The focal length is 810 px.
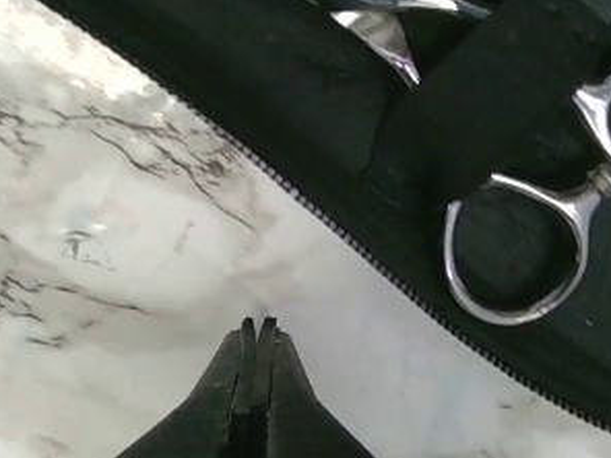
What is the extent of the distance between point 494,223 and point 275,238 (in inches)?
1.54

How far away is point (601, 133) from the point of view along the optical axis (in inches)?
5.25

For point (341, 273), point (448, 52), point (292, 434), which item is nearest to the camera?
point (292, 434)

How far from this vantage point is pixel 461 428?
0.161 meters

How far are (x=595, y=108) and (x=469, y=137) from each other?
21mm

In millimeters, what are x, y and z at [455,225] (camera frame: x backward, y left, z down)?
(-141, -26, 0)

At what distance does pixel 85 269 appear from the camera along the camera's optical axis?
0.152 meters

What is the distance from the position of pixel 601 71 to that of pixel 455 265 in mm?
40

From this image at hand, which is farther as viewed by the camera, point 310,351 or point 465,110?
point 310,351

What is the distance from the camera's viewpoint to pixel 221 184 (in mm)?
145

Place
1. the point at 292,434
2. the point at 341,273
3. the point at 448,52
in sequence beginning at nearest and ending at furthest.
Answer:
the point at 292,434 < the point at 448,52 < the point at 341,273

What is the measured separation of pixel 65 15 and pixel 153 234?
0.135 feet

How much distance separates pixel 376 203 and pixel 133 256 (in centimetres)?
4.7

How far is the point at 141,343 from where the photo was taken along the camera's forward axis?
157mm

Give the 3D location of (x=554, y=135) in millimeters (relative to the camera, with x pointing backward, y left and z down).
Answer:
(-135, -41, -16)

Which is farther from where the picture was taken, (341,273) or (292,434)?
(341,273)

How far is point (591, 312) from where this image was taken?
14.7cm

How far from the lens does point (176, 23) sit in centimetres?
12.9

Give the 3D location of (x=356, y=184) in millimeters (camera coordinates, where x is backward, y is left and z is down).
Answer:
(-139, -9, -7)

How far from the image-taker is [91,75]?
13.9cm

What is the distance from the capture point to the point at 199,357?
15.8cm

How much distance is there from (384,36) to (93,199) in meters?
0.060
